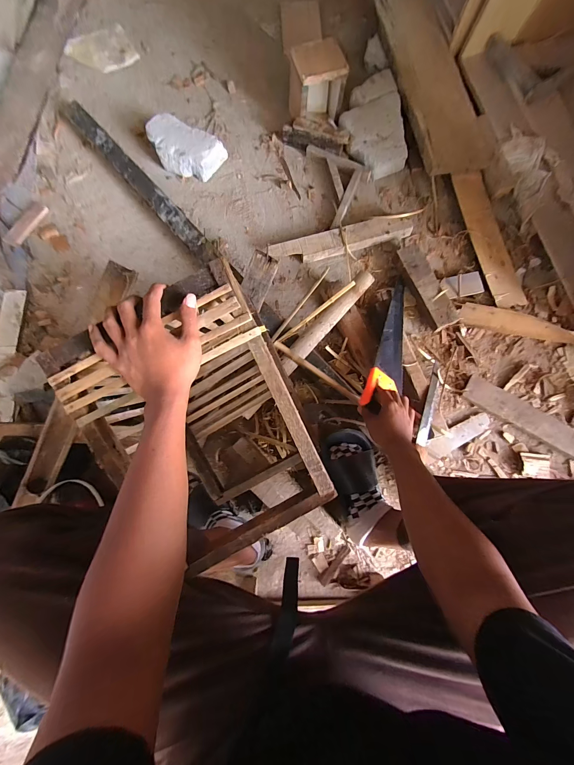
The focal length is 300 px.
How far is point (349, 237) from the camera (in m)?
0.804
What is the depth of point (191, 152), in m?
0.840
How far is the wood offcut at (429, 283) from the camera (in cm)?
78.4
